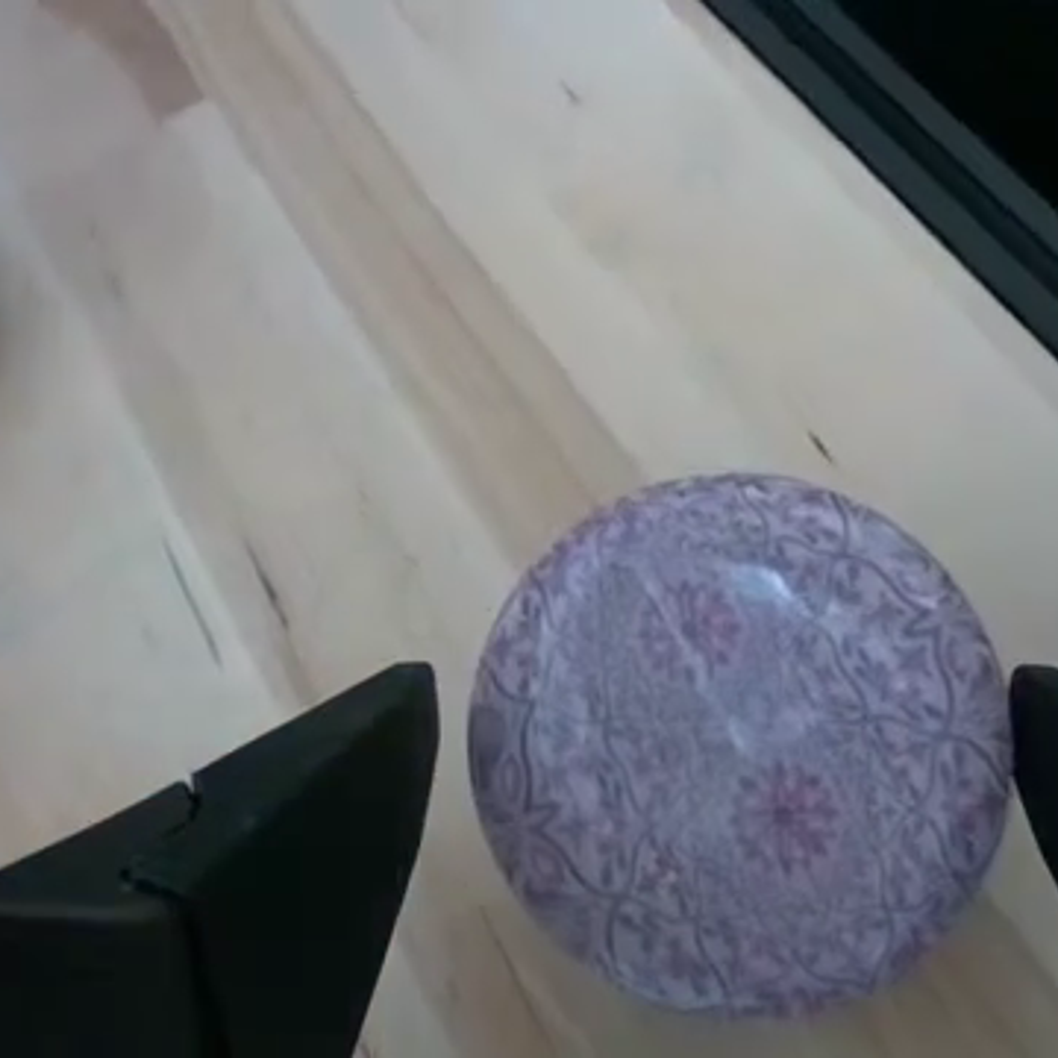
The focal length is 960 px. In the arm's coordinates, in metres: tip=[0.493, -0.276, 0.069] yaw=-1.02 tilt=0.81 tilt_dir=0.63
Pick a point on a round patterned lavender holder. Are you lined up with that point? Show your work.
Round patterned lavender holder: pixel (736, 736)
Going straight down, the gripper lands at: (728, 704)
Error right in the image ≈ 0.000 m
Error up in the image ≈ -0.005 m
Image right, in the arm's axes = (cos(yaw), sin(yaw)) = (cos(-1.02), sin(-1.02)) = (0.523, -0.852)
Image up, in the arm's axes = (-sin(yaw), cos(yaw)) = (0.852, 0.523)
Move = error right × image right + error up × image up = 0.000 × (0.523, -0.852) + (-0.005) × (0.852, 0.523) = (-0.004, -0.003) m
New position = tip + move = (0.493, -0.276) + (-0.004, -0.003) = (0.489, -0.279) m
Distance to move = √((-0.004)² + (-0.003)²) = 0.005 m
Lined up (within 0.02 m)? 0.005 < 0.02, so yes
